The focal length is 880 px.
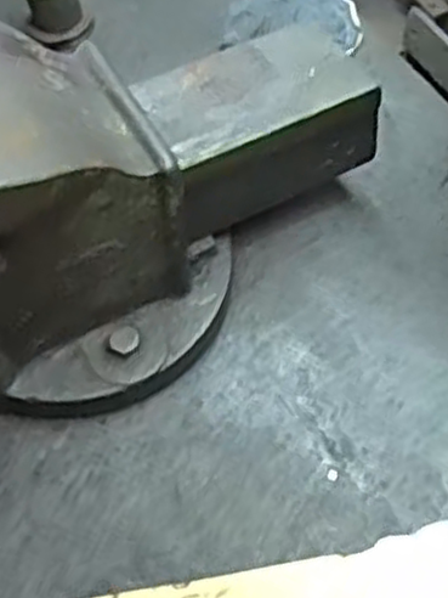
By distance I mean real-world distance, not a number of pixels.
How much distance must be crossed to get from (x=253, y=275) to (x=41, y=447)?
0.22m

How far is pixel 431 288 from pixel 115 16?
0.47 m

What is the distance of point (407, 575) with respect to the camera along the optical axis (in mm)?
628

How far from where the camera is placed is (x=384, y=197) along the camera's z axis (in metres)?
0.82

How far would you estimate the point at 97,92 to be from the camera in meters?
0.63

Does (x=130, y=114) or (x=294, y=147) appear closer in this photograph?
(x=130, y=114)

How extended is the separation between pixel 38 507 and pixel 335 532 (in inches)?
8.55

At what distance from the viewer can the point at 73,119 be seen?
1.956 feet

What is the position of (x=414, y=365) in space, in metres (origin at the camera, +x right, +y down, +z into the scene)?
(0.156, 0.054, 0.721)

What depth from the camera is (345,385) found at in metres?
0.72

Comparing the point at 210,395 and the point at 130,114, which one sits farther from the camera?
the point at 210,395

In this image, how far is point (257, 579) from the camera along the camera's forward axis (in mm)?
628

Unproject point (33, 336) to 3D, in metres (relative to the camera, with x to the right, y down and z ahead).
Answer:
(-0.141, 0.026, 0.677)

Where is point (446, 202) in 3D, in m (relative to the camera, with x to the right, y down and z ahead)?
(0.209, -0.090, 0.811)

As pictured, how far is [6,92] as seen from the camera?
1.906ft

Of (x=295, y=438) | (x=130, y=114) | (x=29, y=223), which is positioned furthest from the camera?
(x=295, y=438)

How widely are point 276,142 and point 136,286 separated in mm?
154

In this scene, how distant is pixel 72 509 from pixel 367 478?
8.60 inches

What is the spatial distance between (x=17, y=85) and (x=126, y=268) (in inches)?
5.99

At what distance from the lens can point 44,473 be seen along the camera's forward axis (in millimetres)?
686

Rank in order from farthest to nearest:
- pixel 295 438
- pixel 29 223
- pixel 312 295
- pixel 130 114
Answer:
pixel 312 295 → pixel 295 438 → pixel 130 114 → pixel 29 223

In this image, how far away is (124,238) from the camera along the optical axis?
2.079ft

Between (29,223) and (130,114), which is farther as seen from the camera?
(130,114)
